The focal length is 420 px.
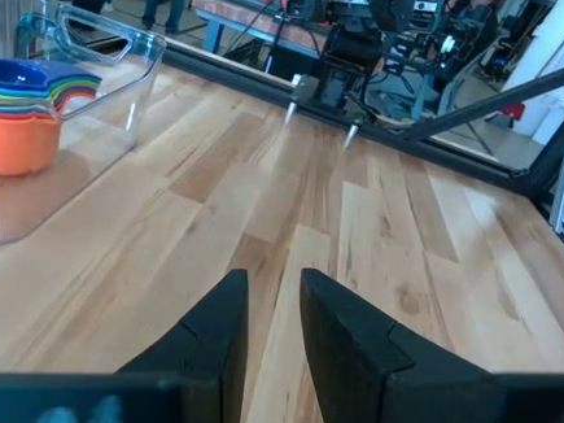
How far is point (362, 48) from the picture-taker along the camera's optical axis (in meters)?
0.650

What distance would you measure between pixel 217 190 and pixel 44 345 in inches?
9.12

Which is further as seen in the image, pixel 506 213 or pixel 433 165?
pixel 433 165

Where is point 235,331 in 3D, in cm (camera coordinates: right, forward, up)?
(-0.8, 7.0, -2.0)

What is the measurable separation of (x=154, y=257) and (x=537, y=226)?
565 millimetres

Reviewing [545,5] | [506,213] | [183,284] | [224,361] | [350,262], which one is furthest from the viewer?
[545,5]

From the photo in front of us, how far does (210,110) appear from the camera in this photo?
1.962ft

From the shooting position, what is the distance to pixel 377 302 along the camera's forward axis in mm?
353

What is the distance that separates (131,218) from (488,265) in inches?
14.90

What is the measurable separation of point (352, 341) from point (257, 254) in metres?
0.282

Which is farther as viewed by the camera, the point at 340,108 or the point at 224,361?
the point at 340,108

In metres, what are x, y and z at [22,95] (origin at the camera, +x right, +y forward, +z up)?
(-0.191, 0.291, 0.086)

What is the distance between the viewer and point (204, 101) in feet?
2.038

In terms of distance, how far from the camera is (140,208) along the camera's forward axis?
349mm

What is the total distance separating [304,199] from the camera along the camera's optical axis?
464 millimetres

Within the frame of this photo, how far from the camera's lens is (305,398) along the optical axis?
0.819 feet

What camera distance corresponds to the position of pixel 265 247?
36.4 cm

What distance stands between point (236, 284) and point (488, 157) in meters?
0.779

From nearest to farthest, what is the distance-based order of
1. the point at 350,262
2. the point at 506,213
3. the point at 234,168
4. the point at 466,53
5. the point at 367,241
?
the point at 350,262
the point at 367,241
the point at 234,168
the point at 506,213
the point at 466,53

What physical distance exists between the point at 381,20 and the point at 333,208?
0.728 feet

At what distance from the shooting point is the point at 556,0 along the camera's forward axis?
4162mm

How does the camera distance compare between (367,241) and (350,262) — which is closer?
(350,262)

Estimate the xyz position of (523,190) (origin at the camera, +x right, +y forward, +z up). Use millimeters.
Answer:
(394, 730, 35)
